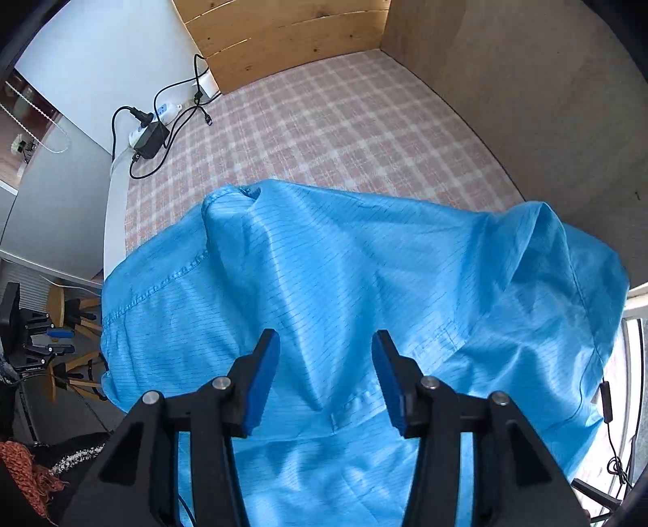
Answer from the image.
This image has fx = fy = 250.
* **camera proximity the surface at column 251, row 396 vs the surface at column 480, row 174:** surface at column 251, row 396
* **viewer distance to the surface at column 287, row 76 (cm):** 34.7
* **front-most of the surface at column 156, row 125, the surface at column 381, row 352:** surface at column 381, row 352
* **depth at the surface at column 275, row 156 (cm):** 29.2
* **camera-to-surface at column 513, row 128 distance (cm):** 19.7
